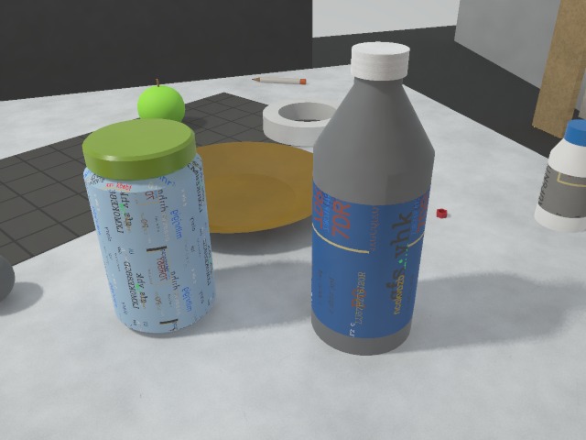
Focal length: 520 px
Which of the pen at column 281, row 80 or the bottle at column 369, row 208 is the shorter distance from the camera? bottle
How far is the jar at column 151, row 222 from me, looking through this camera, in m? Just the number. 0.309
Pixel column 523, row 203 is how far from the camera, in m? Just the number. 0.512
